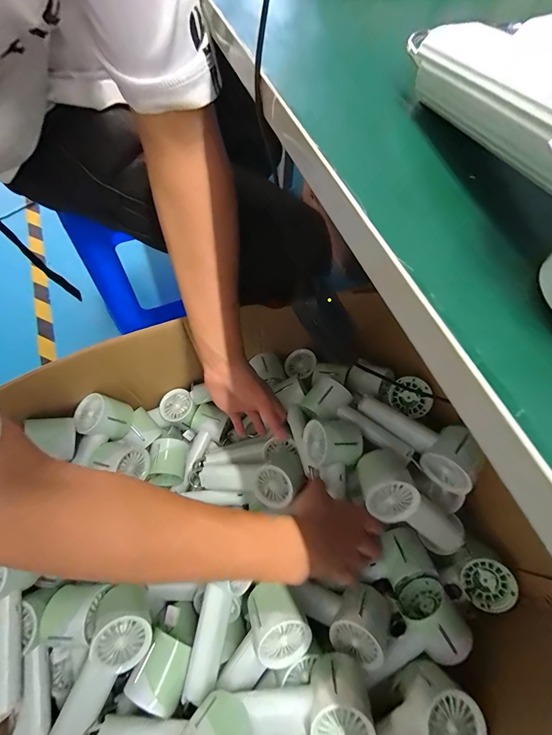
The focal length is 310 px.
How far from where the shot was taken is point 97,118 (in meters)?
0.352

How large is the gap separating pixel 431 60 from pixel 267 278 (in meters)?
0.302

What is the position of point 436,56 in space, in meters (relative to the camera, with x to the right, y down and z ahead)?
(0.073, -0.141, 0.141)

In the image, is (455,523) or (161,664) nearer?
(161,664)

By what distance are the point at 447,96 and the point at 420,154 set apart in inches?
0.88

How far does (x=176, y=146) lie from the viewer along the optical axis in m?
0.277

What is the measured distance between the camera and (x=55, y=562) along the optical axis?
205 millimetres

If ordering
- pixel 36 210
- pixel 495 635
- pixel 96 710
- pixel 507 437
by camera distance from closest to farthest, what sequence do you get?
pixel 507 437
pixel 96 710
pixel 495 635
pixel 36 210

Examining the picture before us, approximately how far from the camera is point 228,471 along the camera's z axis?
1.638ft

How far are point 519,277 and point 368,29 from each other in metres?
0.414

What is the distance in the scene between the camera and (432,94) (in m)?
0.146

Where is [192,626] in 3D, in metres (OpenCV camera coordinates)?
(-0.109, 0.338, 0.407)

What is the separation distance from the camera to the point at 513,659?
0.401 m

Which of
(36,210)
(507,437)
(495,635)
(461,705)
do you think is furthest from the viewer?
(36,210)

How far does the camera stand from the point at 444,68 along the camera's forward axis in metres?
0.138

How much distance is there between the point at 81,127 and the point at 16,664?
621 millimetres

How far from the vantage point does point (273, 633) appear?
0.350m

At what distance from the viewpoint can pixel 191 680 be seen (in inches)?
13.93

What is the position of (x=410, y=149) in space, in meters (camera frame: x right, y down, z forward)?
(0.069, -0.113, 0.161)

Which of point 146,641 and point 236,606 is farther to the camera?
point 236,606

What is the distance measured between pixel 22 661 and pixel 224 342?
1.460 ft

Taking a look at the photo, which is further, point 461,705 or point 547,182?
point 461,705

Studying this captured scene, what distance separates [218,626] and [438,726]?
246mm
